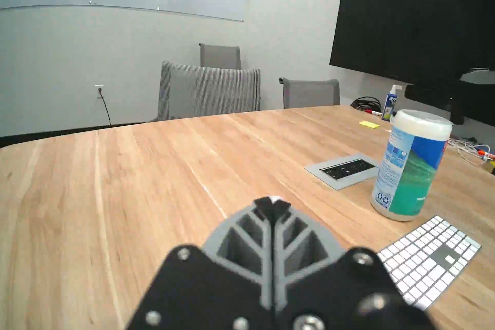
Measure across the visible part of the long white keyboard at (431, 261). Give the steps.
Real size ~ 11.0 cm
Edge pixels: (405, 235), (452, 282)
Apparent size = sqrt((452 - 405)**2 + (282 - 235)**2) = 66 px
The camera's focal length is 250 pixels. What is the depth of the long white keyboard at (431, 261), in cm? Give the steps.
Distance = focal length * real size / apparent size = 250 * 11.0 / 66 = 41.7 cm
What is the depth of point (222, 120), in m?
0.952
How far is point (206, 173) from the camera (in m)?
0.576
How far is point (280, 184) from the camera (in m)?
0.574
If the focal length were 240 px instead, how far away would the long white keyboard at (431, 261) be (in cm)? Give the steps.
Distance = focal length * real size / apparent size = 240 * 11.0 / 66 = 40.0 cm
